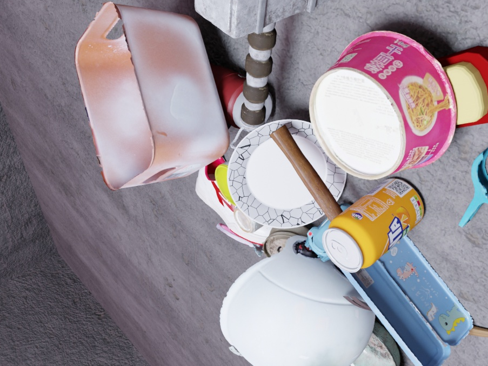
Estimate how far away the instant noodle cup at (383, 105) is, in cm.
58.6
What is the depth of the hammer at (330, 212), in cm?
74.8
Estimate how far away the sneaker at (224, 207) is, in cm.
100.0
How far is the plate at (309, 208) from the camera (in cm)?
79.0
